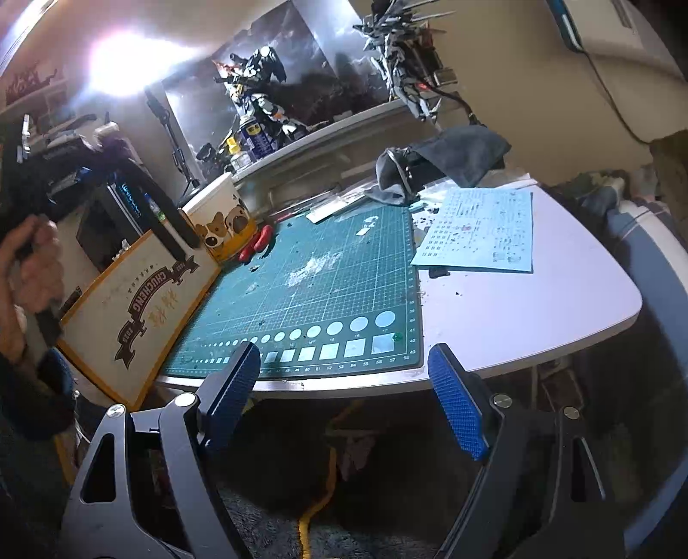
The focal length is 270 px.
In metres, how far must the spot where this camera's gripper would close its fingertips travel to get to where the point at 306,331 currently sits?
0.110

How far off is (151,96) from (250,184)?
447 mm

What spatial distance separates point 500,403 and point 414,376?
9.2 centimetres

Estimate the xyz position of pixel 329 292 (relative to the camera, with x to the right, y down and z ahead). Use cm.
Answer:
(-1.3, 1.6, 26.9)

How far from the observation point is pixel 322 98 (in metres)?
0.531

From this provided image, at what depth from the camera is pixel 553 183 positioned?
52.9cm

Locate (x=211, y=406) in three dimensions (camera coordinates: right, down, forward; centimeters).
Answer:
(-4.2, 4.1, 7.0)

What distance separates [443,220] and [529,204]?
0.349 feet

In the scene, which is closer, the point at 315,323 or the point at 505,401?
the point at 505,401

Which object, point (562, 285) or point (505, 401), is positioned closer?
point (505, 401)

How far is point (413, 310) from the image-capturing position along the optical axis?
0.650 ft

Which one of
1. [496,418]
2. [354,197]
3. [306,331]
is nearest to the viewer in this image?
[496,418]

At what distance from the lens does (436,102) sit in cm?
35.2

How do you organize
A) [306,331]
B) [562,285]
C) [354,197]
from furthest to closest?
[354,197] → [306,331] → [562,285]

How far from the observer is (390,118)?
0.495 meters

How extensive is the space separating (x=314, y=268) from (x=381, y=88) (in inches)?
16.07

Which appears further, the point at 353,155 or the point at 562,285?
the point at 353,155

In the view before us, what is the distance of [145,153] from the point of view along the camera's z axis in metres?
0.668

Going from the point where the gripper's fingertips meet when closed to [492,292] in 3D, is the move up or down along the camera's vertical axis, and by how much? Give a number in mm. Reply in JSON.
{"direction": "up", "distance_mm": 25}

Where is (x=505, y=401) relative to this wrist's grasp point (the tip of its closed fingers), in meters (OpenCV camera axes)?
(0.051, 0.003, -0.063)

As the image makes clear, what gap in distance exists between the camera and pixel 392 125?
1.671 feet

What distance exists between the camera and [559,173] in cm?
50.7

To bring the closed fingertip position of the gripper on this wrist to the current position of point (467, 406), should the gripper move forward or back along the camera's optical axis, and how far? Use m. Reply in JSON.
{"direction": "back", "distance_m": 0.057}

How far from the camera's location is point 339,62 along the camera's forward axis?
1.489 feet

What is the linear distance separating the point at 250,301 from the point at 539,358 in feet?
1.038

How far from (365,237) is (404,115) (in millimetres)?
353

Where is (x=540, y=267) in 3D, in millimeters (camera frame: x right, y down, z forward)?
(158, -8, 168)
